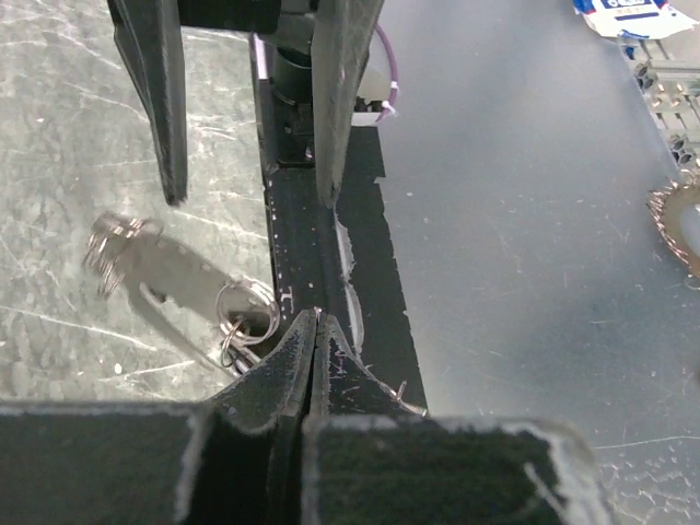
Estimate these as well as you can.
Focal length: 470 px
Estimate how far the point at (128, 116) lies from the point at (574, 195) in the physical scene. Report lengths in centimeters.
Close to 49.1 centimeters.

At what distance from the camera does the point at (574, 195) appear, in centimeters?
Its depth is about 53.9 centimeters.

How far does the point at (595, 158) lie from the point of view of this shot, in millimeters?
568 millimeters from the camera.

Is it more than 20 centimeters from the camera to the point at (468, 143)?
Yes

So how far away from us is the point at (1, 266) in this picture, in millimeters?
I'd estimate 396 millimeters.

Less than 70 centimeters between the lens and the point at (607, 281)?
Yes

